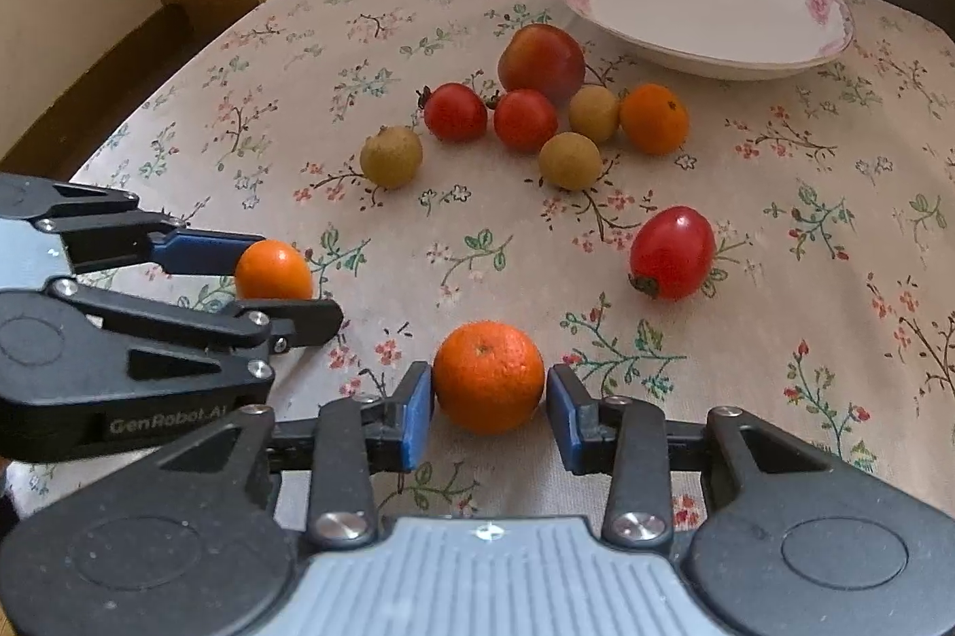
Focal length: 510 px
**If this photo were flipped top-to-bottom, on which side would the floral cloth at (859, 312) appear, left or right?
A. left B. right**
B

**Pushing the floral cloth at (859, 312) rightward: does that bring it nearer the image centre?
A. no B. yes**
A

